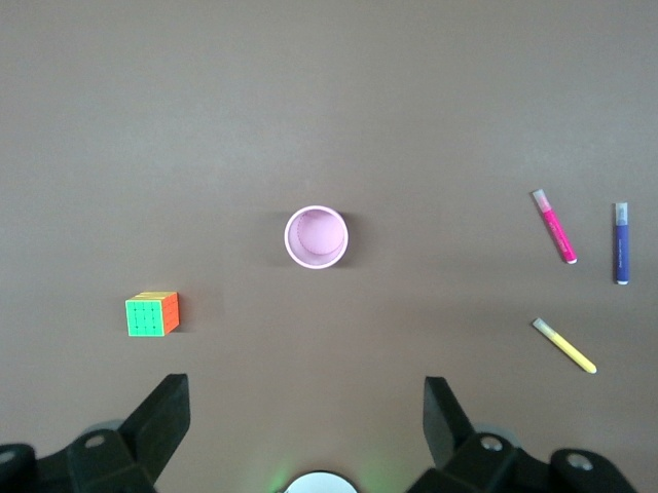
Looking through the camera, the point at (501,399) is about 27.0 inches away.
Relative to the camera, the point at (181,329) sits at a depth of 27.4 inches.
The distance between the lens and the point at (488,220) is 25.4 inches.
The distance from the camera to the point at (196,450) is 28.7 inches.
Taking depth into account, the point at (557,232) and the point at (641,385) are 12.1 inches apart.
